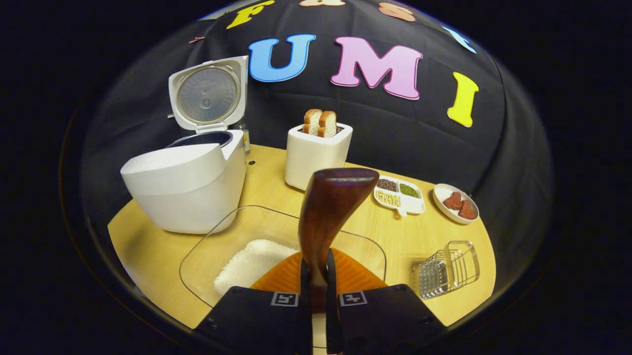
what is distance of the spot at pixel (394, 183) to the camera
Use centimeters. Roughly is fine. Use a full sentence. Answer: The camera sees the spot at pixel (394, 183) at a depth of 45 centimeters.
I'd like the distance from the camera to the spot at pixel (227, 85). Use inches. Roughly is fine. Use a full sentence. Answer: From the lens, the spot at pixel (227, 85) is about 11 inches away.
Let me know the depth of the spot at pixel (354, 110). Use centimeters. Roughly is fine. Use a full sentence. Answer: From the viewpoint of this photo, the spot at pixel (354, 110) is 53 centimeters away.
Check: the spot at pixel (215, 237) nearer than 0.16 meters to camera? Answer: No.
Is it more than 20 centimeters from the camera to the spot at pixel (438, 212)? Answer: Yes.
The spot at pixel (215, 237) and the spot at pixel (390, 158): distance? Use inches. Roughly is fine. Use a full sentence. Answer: The estimated distance from the spot at pixel (390, 158) to the spot at pixel (215, 237) is 26 inches.
